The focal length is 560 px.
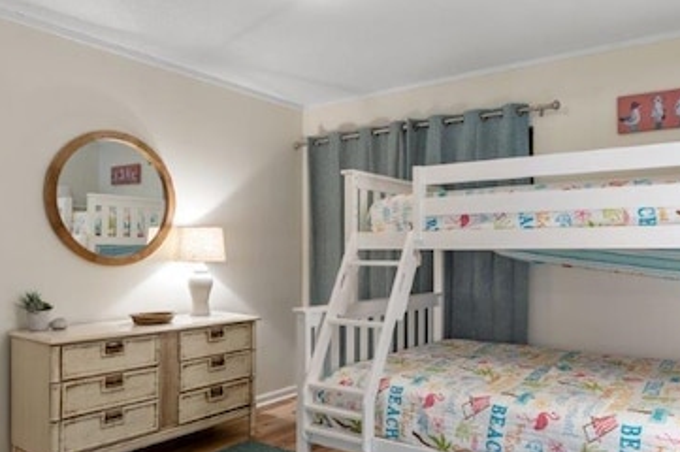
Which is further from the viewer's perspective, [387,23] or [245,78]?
[245,78]

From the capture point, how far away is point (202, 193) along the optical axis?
3.79 meters

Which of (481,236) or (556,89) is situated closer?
(481,236)

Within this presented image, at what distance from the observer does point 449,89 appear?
150 inches

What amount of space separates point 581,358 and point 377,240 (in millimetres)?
1198

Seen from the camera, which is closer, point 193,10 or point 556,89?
point 193,10

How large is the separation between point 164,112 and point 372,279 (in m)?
1.72

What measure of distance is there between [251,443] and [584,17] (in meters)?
2.94

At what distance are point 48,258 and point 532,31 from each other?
2826 millimetres

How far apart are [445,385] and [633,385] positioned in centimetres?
75

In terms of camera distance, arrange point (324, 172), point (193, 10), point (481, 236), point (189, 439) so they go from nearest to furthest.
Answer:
point (481, 236)
point (193, 10)
point (189, 439)
point (324, 172)

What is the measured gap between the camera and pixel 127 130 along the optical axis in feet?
11.1

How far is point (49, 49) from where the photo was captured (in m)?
3.06

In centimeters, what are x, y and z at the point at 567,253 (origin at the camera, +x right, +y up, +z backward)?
(110, -13, -266)

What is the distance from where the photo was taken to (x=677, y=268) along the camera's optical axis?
7.65 feet

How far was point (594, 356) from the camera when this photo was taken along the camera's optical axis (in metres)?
2.83

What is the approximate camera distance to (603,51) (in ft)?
10.5

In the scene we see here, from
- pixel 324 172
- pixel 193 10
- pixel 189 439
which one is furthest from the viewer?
pixel 324 172

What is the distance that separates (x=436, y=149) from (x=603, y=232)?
1.74m

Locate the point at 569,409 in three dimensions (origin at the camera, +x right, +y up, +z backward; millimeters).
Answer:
(788, -629, -1865)

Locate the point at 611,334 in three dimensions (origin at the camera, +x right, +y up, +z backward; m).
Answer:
(1.54, -0.61, -3.09)

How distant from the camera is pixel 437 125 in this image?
370 cm

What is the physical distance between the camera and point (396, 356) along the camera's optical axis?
2751mm
